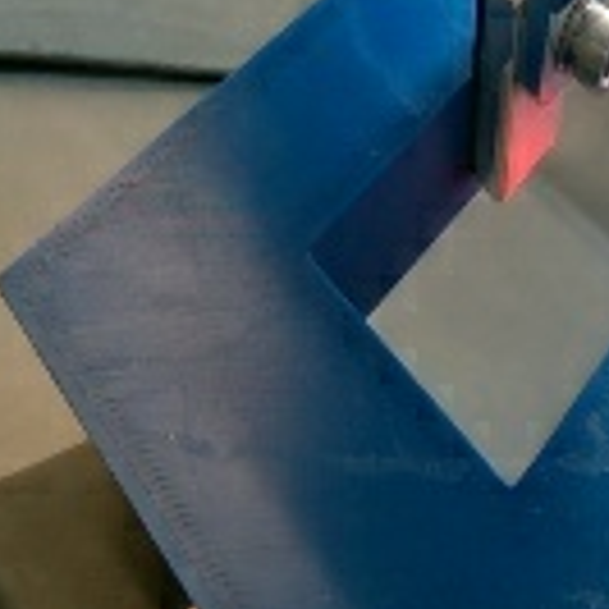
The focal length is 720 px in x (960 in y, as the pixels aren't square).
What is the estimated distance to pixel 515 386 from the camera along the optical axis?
0.29 metres

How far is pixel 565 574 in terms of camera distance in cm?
8.5

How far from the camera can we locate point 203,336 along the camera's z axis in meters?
0.10

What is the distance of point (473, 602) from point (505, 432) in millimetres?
187

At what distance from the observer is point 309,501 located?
0.305ft

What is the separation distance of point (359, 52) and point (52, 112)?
0.622 feet

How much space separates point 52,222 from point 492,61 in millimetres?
165

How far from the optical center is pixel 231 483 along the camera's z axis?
95mm

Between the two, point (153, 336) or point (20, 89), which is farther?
point (20, 89)

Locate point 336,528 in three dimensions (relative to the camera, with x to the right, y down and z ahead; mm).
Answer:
(4, 21, 91)

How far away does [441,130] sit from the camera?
11.9cm

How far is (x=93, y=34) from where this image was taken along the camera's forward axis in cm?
31.3

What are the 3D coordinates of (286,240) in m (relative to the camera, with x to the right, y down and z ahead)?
(-0.003, -0.007, 0.109)

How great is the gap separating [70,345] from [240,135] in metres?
0.04

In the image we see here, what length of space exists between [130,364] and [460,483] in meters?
0.05

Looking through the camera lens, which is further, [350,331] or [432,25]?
[432,25]

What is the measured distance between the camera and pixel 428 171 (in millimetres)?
122

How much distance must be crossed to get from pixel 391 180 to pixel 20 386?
0.11 m

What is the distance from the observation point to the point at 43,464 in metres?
0.16

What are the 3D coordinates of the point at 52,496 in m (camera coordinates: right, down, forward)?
(-0.051, 0.029, 0.158)

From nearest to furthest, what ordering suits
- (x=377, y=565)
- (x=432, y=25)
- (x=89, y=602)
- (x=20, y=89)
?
1. (x=377, y=565)
2. (x=432, y=25)
3. (x=89, y=602)
4. (x=20, y=89)

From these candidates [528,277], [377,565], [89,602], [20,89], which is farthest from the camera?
[528,277]

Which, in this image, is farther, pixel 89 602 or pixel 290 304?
pixel 89 602
